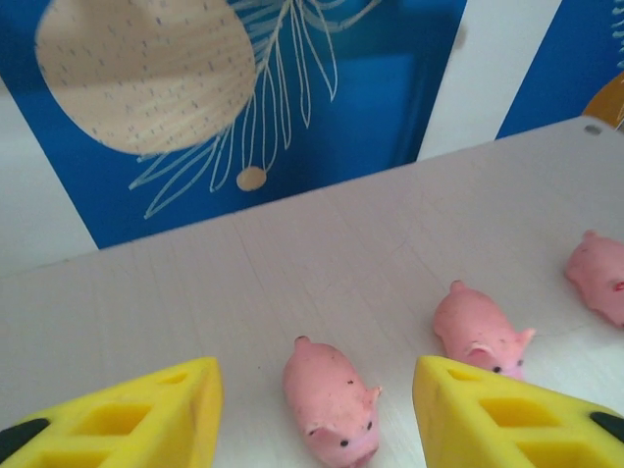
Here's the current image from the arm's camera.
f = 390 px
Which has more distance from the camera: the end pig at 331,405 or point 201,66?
point 201,66
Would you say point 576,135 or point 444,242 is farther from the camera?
point 576,135
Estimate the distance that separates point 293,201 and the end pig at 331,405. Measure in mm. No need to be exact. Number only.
135
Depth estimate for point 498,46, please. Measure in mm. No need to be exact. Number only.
429
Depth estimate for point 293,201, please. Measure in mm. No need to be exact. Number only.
244
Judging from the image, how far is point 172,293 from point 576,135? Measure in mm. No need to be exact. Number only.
328
